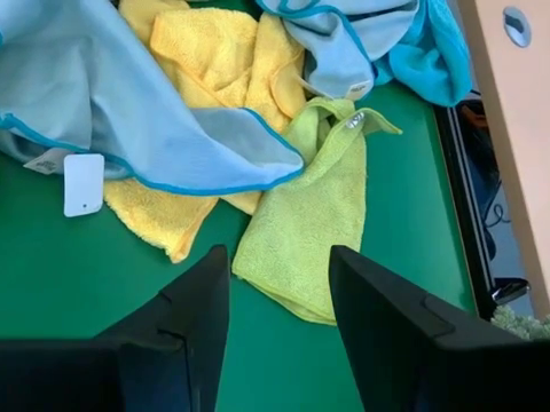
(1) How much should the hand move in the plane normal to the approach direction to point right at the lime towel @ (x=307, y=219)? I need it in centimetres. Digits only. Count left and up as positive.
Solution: -5.7, -9.6
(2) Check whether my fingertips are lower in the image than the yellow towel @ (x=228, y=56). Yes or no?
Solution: Yes
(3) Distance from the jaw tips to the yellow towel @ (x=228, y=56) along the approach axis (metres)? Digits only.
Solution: 0.311
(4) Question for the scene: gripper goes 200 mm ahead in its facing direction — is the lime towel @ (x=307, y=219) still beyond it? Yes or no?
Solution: Yes
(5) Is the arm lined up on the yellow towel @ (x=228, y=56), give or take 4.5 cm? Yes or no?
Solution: No
